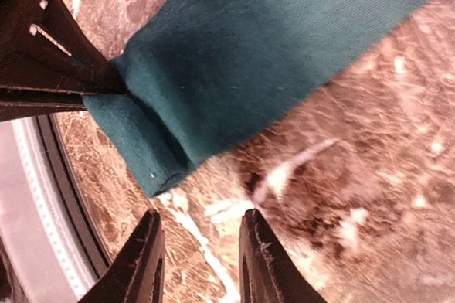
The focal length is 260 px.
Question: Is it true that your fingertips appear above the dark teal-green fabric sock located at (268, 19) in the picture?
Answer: No.

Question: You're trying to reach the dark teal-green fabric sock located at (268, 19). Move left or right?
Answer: Right.

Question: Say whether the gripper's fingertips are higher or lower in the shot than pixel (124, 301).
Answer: Higher.

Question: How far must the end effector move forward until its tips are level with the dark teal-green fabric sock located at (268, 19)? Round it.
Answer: 2 inches.

